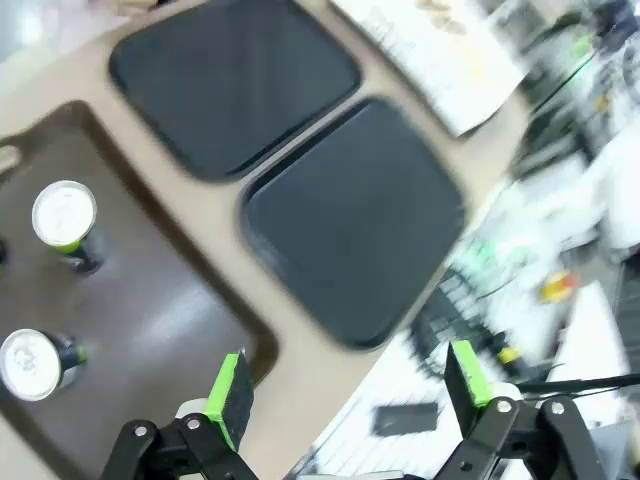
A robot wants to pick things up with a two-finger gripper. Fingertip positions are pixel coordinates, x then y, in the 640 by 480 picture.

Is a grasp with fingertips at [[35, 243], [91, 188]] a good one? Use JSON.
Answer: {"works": true}

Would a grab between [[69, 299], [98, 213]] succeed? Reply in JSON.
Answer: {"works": false, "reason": "finger_hits_object"}

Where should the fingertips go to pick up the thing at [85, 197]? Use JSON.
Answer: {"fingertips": [[37, 252], [103, 197]]}

